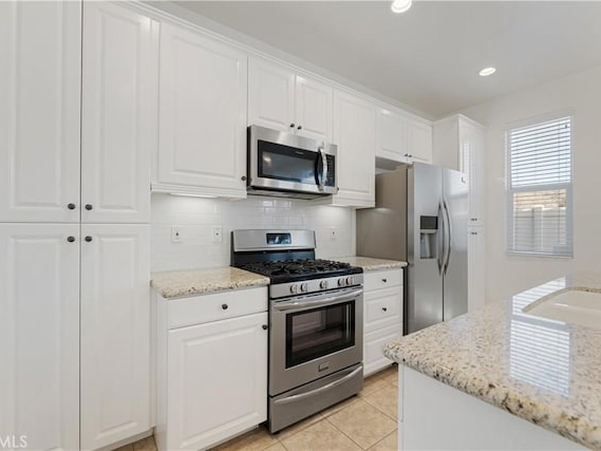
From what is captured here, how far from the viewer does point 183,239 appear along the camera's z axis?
208cm

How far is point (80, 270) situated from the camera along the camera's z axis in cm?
149

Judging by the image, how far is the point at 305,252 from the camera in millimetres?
2630

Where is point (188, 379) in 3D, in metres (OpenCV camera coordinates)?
(-0.57, 0.78, 1.51)

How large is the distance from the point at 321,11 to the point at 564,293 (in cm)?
219

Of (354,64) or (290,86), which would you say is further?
(354,64)

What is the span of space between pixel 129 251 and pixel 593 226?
149 inches

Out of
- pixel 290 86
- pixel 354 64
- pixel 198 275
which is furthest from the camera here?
pixel 354 64

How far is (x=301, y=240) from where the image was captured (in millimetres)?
2608

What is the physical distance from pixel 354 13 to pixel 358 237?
75.4 inches

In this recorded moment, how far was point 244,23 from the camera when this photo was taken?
7.36 feet

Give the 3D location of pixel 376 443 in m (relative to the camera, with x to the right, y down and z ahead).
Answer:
(0.44, 1.24, 1.68)

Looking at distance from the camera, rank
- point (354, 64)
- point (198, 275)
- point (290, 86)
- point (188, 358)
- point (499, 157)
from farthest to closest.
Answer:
point (499, 157), point (354, 64), point (290, 86), point (198, 275), point (188, 358)

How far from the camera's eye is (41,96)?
140cm

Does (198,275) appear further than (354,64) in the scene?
No

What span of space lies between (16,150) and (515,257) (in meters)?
4.13

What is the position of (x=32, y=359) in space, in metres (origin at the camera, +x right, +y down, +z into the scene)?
(-1.24, 0.62, 1.39)

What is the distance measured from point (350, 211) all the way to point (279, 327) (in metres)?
1.63

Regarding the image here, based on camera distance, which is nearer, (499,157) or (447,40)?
(447,40)

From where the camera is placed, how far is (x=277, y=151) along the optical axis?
211 cm

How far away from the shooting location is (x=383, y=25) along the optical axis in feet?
7.19

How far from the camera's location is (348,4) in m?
1.99

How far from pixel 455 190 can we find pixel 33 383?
131 inches
